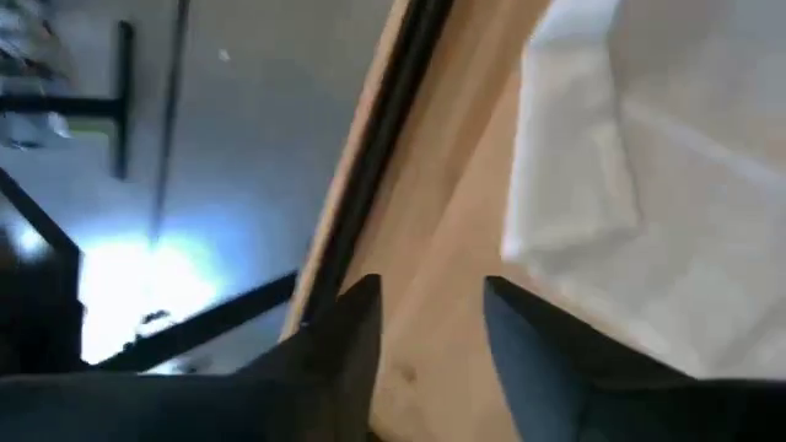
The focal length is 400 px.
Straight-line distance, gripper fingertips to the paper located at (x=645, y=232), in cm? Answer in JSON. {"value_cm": 18.7}
